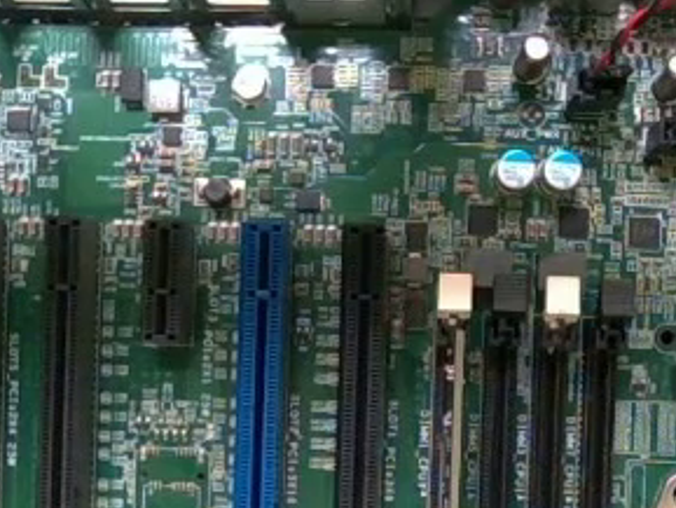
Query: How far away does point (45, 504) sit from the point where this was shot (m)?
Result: 0.185 meters
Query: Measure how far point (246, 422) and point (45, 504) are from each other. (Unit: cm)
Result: 4.4 centimeters
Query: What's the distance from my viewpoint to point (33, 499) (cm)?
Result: 19.4 centimeters
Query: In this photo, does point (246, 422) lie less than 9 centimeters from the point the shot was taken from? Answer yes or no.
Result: no
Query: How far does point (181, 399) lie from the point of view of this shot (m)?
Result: 0.195 meters
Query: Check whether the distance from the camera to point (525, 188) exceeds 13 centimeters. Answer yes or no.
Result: yes
